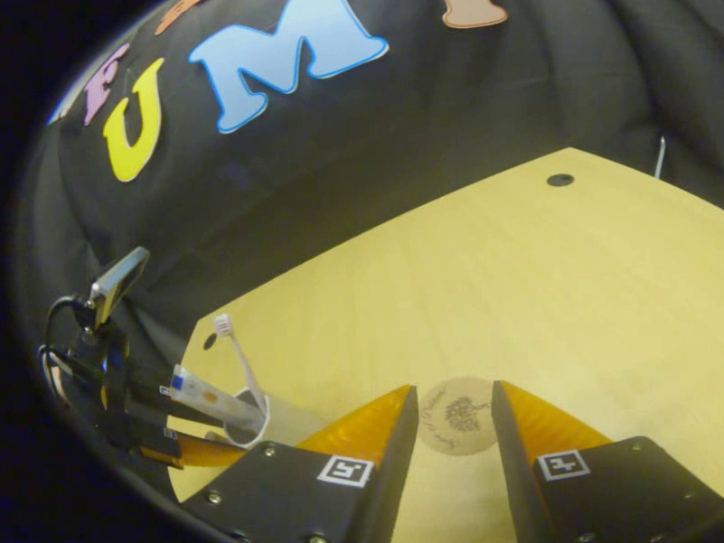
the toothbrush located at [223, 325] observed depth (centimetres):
23
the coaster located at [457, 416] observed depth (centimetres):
21
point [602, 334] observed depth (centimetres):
20
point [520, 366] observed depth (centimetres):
22
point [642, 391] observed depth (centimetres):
13
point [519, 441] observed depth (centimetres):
8
